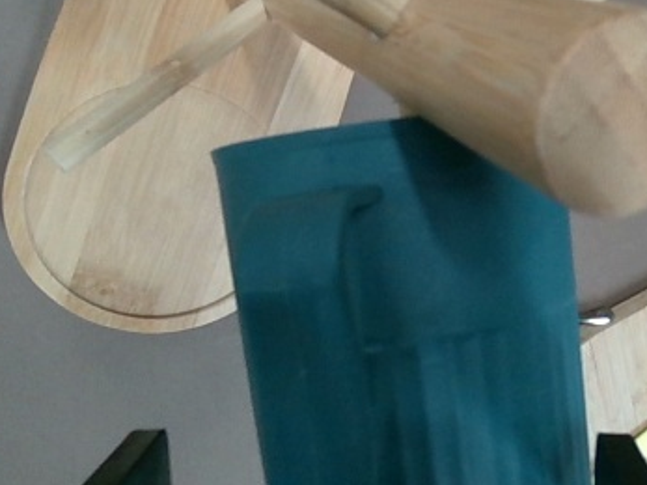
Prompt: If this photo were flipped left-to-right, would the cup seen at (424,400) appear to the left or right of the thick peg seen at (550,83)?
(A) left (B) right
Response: B

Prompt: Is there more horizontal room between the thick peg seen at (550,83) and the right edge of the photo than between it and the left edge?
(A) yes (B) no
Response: B

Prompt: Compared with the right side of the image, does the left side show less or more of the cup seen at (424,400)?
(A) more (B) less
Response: B

